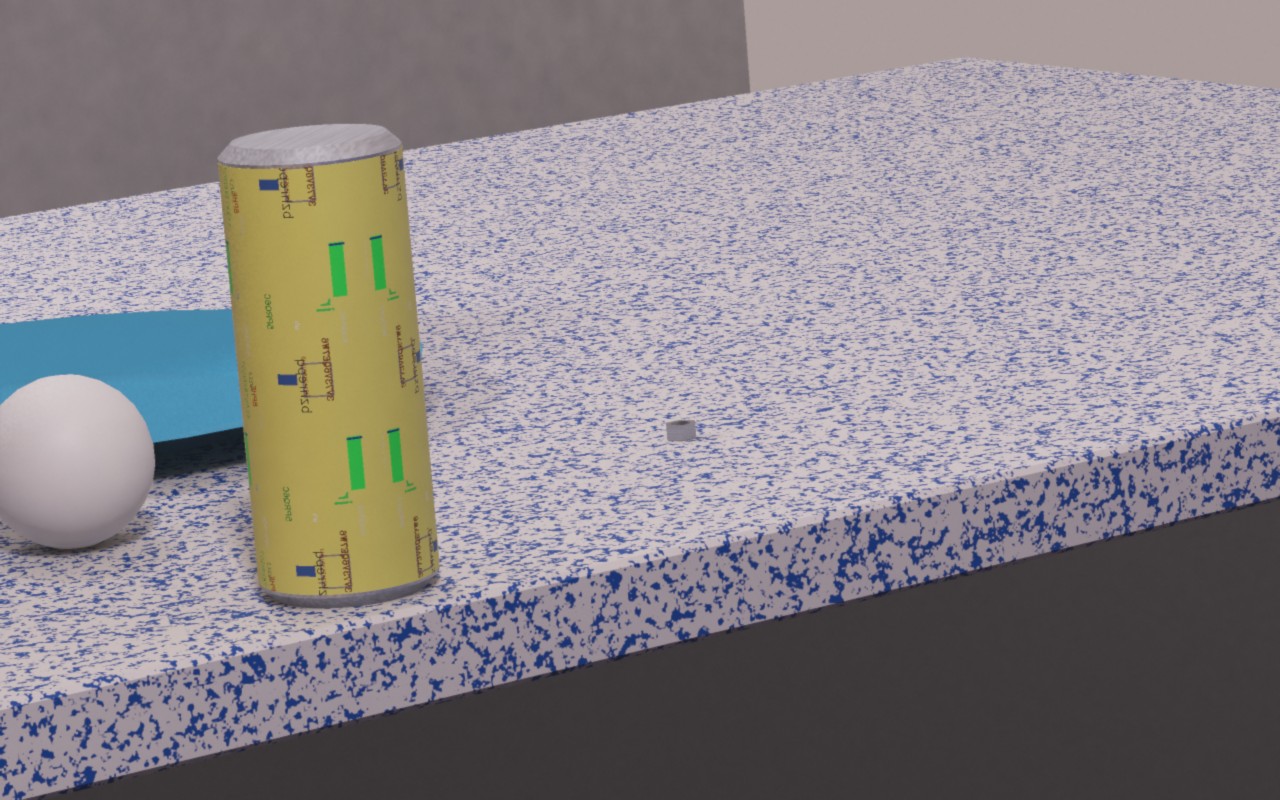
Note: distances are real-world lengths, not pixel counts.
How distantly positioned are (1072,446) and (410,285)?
250mm

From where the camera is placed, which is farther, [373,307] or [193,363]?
[193,363]

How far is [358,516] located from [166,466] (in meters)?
0.237

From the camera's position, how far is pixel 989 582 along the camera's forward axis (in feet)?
17.032

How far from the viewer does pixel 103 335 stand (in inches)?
67.47

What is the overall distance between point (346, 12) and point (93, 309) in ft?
14.038

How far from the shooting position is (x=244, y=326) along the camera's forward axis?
1.305 m

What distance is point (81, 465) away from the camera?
138.9cm

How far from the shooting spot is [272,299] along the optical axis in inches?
50.99

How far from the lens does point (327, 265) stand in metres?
1.290

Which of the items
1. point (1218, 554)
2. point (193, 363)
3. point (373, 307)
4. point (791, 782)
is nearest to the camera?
point (373, 307)

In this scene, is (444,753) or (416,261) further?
(444,753)

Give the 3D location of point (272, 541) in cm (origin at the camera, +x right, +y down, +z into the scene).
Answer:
(-10.6, 4.1, 131.5)

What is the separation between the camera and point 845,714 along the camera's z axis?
469.2cm

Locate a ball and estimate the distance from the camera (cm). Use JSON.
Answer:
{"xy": [72, 461], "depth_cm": 138.9}

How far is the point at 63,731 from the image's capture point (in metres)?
1.250

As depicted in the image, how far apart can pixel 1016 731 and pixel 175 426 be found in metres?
3.071

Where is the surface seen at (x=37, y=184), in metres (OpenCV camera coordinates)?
(-0.744, -0.266, 5.639)
